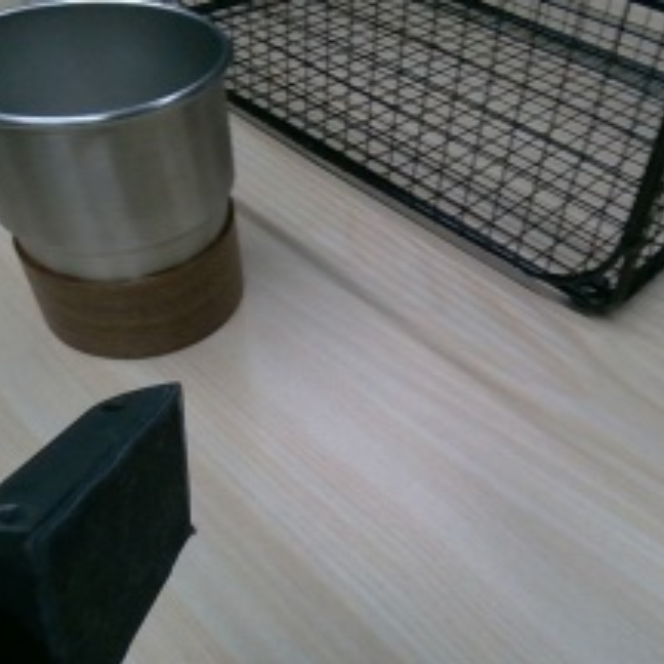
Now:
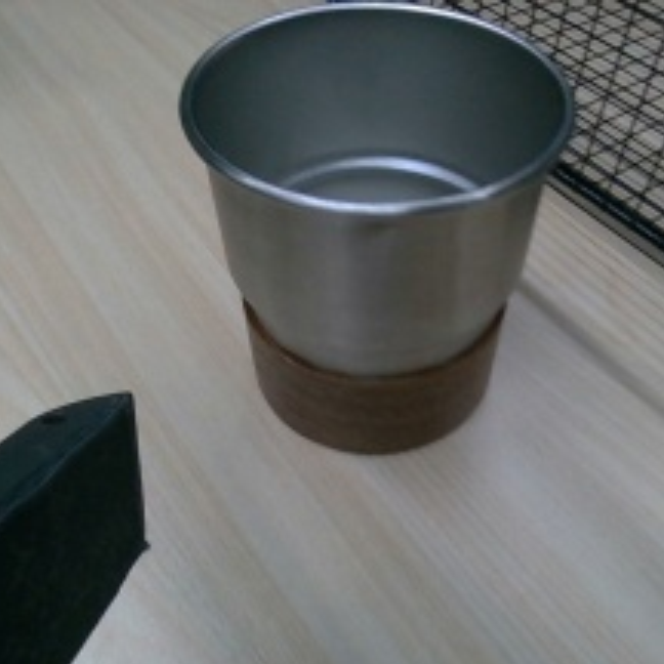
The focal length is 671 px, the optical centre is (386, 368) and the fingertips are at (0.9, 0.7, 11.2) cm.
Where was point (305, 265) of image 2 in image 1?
[45, 182]
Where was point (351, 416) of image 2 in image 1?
[108, 320]
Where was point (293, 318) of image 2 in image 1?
[47, 237]
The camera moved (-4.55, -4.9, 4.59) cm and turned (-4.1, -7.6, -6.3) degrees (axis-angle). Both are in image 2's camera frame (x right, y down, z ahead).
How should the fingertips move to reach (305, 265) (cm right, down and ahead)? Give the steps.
Same point in image 1: (45, 182)
Lens distortion: small
Corrected for the turn = (45, 182) rotated by (4.1, 7.6, 6.3) degrees = (168, 110)
Disparity in y = 110 - 265 = -155 px
Pixels from centre = 110 - 368 = -258 px
Depth = (focal length · move down - pixels from centre · move ahead) / disparity = (671 · (-4.9) - (-258) · 4.59) / (-155) = (-3287.9 - (-1184.22)) / (-155) = -2103.68 / (-155) = 13.6 cm
Right of the camera = (x - centre x) · depth / focal length = (305 - 386) · 13.6 / 671 = -1.6 cm
Down from the camera = (y - centre y) · depth / focal length = (265 - 368) · 13.6 / 671 = -2.1 cm
Offset = (right, down, depth) - fingertips = (-1.6, -2.1, 13.6) - (0.9, 0.7, 11.2) = (-2.5, -2.8, 2.4) cm
Between the fingers? no
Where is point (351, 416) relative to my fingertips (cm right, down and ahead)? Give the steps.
Same point in image 1: (108, 320)
Lens distortion: small
Corrected for the turn = (108, 320) rotated by (4.1, 7.6, 6.3) degrees = (214, 250)
Disparity in y = 250 - 416 = -166 px
Pixels from centre = 250 - 368 = -118 px
Depth = (focal length · move down - pixels from centre · move ahead) / disparity = (671 · (-4.9) - (-118) · 4.59) / (-166) = (-3287.9 - (-541.62)) / (-166) = -2746.28 / (-166) = 16.5 cm
Right of the camera = (x - centre x) · depth / focal length = (351 - 386) · 16.5 / 671 = -0.9 cm
Down from the camera = (y - centre y) · depth / focal length = (416 - 368) · 16.5 / 671 = 1.2 cm
Offset = (right, down, depth) - fingertips = (-0.9, 1.2, 16.5) - (0.9, 0.7, 11.2) = (-1.8, 0.5, 5.3) cm
Between the fingers? no
